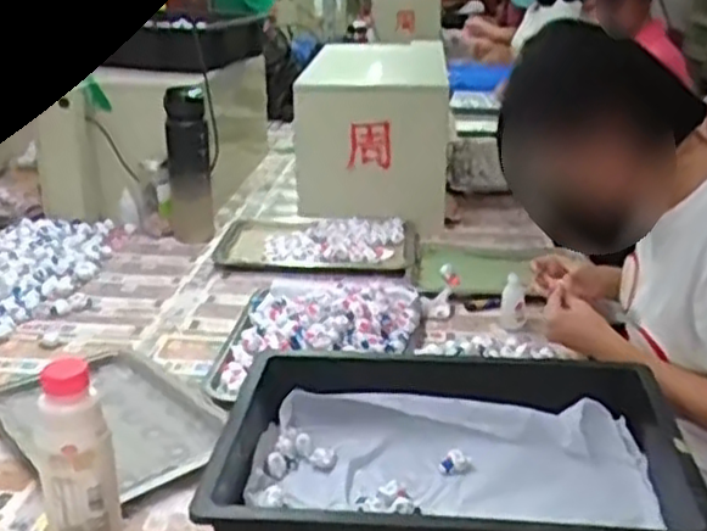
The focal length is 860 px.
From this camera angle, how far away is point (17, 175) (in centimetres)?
182.3

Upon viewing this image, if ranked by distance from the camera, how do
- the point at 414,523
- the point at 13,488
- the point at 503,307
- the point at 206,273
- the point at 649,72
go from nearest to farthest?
the point at 414,523, the point at 13,488, the point at 649,72, the point at 503,307, the point at 206,273

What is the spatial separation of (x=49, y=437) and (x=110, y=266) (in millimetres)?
735

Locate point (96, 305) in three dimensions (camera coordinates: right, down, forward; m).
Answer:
(-0.391, 0.060, 1.304)

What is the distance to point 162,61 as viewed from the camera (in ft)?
5.507

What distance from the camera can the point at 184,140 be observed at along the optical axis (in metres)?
1.510

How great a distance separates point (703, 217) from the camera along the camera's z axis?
946 mm

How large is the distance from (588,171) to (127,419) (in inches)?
26.83

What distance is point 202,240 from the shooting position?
1544mm

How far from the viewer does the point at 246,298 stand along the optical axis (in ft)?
4.288

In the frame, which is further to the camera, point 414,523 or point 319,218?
point 319,218

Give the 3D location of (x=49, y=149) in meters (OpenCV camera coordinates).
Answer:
(-0.551, -0.210, 1.549)

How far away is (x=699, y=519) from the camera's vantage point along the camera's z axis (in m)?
0.729

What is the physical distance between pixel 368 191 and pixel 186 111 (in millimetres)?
365

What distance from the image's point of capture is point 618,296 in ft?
3.860

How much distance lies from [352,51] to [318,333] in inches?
38.85

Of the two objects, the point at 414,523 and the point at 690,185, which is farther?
the point at 690,185

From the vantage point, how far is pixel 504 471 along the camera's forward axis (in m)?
0.925

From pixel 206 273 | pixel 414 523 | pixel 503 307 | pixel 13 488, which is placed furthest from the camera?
pixel 206 273

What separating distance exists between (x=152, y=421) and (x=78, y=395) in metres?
0.280

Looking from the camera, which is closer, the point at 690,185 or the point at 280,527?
the point at 280,527

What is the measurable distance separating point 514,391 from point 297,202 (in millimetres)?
801

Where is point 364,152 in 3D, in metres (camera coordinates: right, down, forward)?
(0.020, -0.209, 1.588)
